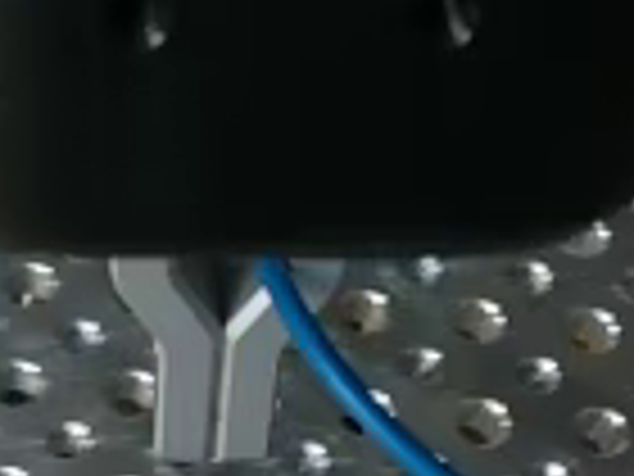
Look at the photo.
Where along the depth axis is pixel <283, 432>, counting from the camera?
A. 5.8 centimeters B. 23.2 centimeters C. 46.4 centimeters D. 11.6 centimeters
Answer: B
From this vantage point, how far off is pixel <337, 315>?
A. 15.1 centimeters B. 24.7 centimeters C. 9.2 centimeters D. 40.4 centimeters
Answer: B
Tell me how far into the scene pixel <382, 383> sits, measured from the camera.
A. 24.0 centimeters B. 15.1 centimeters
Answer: A
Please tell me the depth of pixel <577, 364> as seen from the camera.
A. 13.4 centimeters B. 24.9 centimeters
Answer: B
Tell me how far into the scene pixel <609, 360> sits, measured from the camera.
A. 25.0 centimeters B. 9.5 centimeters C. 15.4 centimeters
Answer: A
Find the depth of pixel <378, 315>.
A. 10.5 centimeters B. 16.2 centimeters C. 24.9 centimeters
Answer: C
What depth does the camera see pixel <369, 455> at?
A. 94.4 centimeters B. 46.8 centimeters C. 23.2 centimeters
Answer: C
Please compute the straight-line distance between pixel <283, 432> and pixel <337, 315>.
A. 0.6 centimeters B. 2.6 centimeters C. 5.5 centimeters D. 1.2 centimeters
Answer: B
